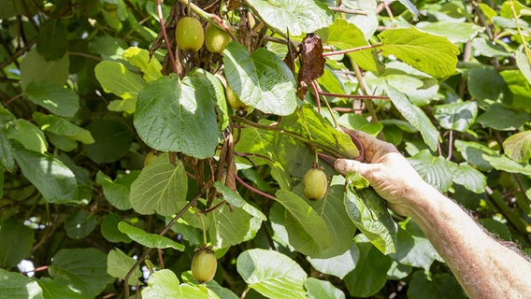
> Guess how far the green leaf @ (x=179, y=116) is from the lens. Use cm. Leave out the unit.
145
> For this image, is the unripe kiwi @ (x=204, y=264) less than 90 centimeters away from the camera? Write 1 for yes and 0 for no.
0
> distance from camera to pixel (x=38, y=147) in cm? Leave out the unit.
182
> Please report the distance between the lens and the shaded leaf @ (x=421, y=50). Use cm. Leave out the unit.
165
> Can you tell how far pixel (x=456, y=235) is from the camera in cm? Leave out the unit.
172
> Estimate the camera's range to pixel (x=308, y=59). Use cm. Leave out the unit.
150
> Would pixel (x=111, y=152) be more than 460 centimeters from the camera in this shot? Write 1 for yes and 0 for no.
0
